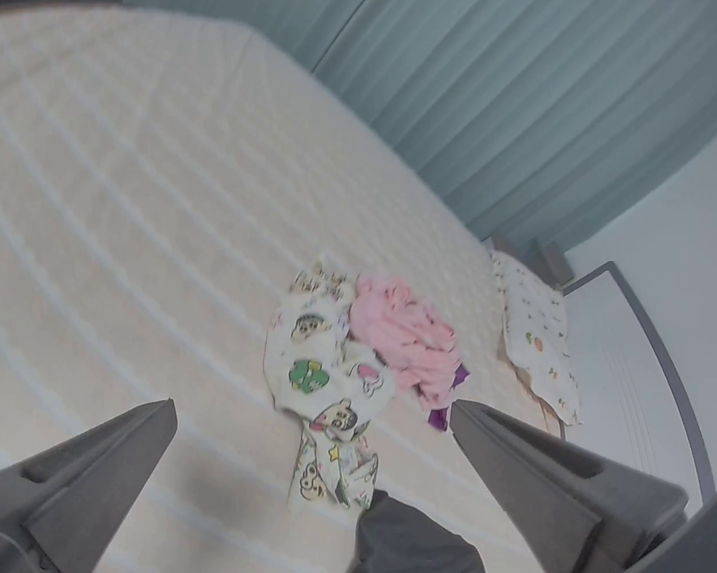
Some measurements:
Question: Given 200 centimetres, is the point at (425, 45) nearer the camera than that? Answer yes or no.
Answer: yes

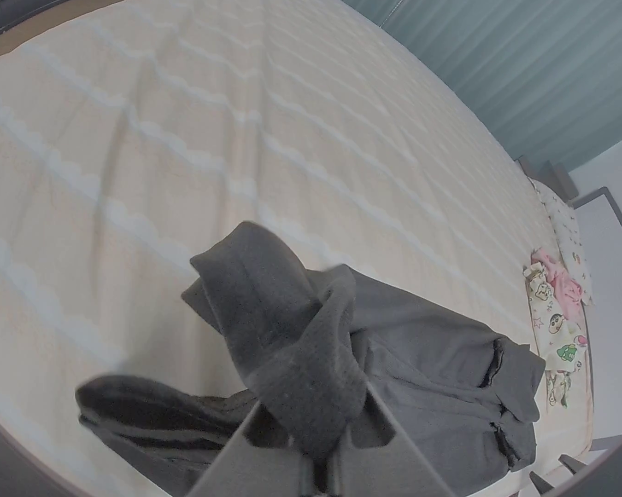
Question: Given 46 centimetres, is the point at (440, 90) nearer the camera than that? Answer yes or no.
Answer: no

